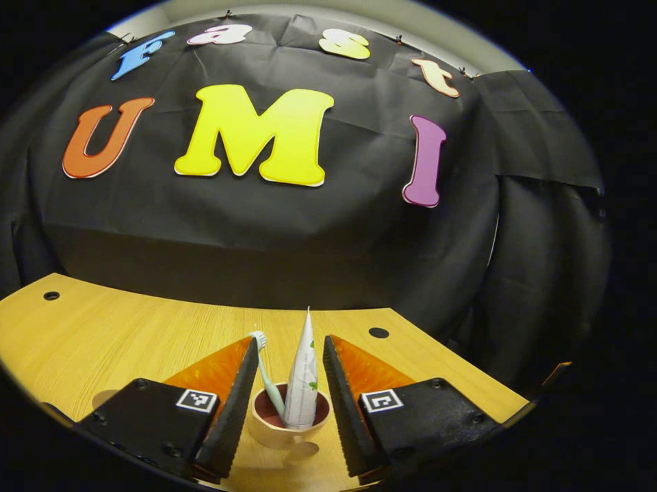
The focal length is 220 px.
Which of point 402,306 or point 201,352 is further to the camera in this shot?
point 402,306

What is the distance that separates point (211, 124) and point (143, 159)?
179 millimetres

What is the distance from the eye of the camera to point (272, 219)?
442mm

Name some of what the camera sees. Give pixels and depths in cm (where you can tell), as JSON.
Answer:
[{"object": "beige cup", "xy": [275, 436]}, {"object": "white toothpaste tube", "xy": [303, 379]}, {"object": "wooden desktop", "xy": [133, 342], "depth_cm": 21.5}, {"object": "brown round coaster", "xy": [100, 398]}, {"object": "pale green toothbrush", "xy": [273, 393]}]

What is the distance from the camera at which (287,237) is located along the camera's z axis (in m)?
0.460

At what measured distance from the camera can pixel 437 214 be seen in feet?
1.845

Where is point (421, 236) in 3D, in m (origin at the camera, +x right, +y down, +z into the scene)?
(0.258, -0.032, 0.562)

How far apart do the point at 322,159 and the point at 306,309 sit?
15.95 inches

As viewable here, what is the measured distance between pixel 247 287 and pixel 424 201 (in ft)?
1.675

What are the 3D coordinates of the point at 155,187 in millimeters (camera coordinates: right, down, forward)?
(-358, -147, 340)

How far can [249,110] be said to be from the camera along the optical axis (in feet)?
1.233

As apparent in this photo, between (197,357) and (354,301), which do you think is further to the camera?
(354,301)

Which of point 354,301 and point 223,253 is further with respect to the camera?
point 354,301

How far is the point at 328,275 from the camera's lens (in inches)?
20.31

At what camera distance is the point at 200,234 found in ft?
1.294

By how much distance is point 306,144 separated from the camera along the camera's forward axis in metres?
0.433

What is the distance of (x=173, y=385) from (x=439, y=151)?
0.726 m

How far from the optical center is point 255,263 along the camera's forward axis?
0.448 metres
